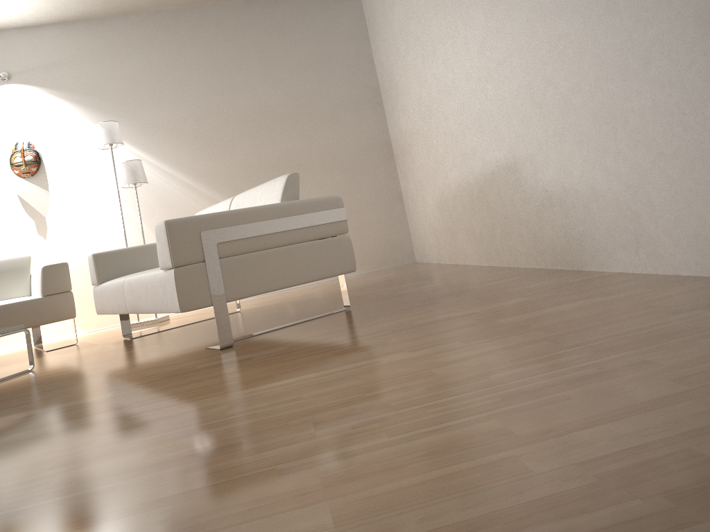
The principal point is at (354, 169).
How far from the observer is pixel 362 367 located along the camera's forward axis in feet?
5.45

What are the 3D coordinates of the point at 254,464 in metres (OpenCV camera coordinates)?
(-0.18, 0.52, 1.06)

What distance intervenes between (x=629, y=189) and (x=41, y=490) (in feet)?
6.78

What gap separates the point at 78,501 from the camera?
1051 mm

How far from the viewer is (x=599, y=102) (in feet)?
7.85

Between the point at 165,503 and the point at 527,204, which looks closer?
the point at 165,503

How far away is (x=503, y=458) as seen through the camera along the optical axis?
2.87 ft

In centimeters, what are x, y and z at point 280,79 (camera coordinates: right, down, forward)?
(-71, -86, 580)

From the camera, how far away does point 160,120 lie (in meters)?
5.58

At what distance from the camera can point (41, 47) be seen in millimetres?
5515

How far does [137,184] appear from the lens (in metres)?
5.01

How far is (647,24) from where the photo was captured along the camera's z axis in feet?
6.69

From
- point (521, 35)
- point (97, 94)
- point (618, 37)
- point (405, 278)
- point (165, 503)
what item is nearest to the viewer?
point (165, 503)

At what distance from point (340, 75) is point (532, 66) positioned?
10.5 ft

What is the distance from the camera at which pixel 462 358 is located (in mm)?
1530

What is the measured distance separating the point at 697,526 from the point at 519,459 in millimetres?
274

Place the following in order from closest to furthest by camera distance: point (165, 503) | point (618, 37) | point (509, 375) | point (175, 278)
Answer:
point (165, 503) < point (509, 375) < point (618, 37) < point (175, 278)

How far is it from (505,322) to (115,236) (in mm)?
4350

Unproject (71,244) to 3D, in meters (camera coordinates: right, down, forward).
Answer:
(-2.48, 0.66, 5.32)

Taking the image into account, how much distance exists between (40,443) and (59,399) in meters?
0.66

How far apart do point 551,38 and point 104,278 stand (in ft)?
9.77

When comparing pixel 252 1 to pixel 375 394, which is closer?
pixel 375 394

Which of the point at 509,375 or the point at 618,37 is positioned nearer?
the point at 509,375
